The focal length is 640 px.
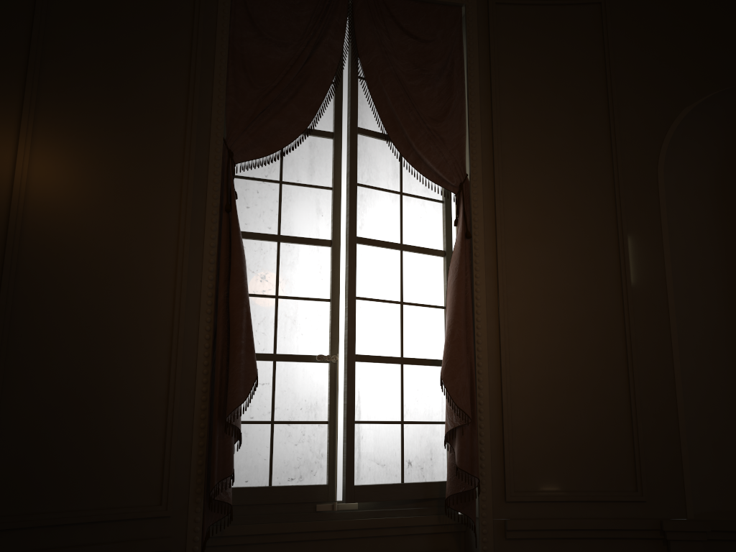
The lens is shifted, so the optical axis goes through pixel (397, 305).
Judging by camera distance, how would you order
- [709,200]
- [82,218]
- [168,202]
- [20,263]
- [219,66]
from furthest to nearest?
1. [709,200]
2. [219,66]
3. [168,202]
4. [82,218]
5. [20,263]

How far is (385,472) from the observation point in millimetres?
3200

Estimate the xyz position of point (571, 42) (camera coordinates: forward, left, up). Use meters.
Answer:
(3.66, -1.00, 1.51)

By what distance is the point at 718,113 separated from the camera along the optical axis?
11.9 ft

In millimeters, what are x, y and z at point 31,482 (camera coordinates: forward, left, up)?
(2359, 1352, -656)

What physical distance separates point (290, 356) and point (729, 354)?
245 centimetres

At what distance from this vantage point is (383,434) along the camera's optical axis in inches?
127

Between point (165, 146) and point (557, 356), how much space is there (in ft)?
7.09

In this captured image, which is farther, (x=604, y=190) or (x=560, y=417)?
(x=604, y=190)

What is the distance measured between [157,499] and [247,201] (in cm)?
151

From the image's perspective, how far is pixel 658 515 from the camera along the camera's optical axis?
313 cm

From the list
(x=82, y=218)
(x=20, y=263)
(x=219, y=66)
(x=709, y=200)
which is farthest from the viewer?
(x=709, y=200)

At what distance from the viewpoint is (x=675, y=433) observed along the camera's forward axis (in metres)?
3.19

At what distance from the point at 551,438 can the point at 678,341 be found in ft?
2.98

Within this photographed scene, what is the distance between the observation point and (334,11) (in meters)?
3.44

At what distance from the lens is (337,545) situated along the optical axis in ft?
10.3

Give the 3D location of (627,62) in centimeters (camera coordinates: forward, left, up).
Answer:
(361, -130, 138)

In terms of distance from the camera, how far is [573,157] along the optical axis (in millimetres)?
3523

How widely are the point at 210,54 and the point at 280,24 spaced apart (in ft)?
1.43

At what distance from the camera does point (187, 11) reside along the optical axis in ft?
10.0

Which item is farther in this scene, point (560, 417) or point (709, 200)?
point (709, 200)

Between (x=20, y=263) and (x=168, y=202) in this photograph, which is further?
(x=168, y=202)

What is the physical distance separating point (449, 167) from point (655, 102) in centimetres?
121
